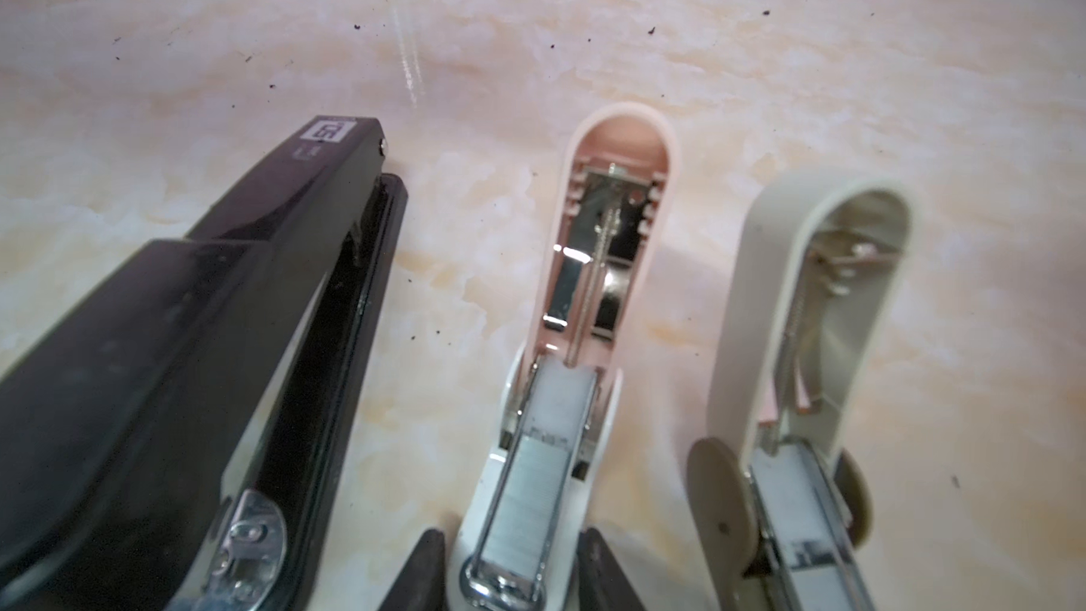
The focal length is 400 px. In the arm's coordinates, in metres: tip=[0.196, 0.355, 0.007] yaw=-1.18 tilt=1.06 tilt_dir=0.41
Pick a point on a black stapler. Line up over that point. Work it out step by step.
Black stapler: pixel (140, 470)
Where the gripper would land: (504, 553)
Error right in the picture ≈ -0.049 m
Error up in the picture ≈ 0.005 m
Picture right, in the arm's axes = (cos(yaw), sin(yaw)) = (cos(-1.18), sin(-1.18)) = (0.381, -0.925)
Picture up, in the arm's axes = (-sin(yaw), cos(yaw)) = (0.925, 0.381)
Move = error right × picture right + error up × picture up = -0.049 × (0.381, -0.925) + 0.005 × (0.925, 0.381) = (-0.014, 0.047) m
New position = tip + move = (0.196, 0.355) + (-0.014, 0.047) = (0.182, 0.402) m
Distance to move = √((-0.014)² + 0.047²) = 0.049 m
Lined up before the move (within 0.02 m)? 0.049 ≥ 0.02, so no
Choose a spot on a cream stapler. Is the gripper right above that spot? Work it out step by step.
Cream stapler: pixel (777, 488)
Where the gripper would land: (504, 553)
Error right in the picture ≈ 0.058 m
Error up in the picture ≈ 0.009 m
Picture right, in the arm's axes = (cos(yaw), sin(yaw)) = (cos(-1.18), sin(-1.18)) = (0.381, -0.925)
Picture up, in the arm's axes = (-sin(yaw), cos(yaw)) = (0.925, 0.381)
Move = error right × picture right + error up × picture up = 0.058 × (0.381, -0.925) + 0.009 × (0.925, 0.381) = (0.030, -0.050) m
New position = tip + move = (0.196, 0.355) + (0.030, -0.050) = (0.226, 0.305) m
Distance to move = √(0.030² + (-0.050)²) = 0.058 m
Lined up (within 0.02 m)? 0.058 ≥ 0.02, so no
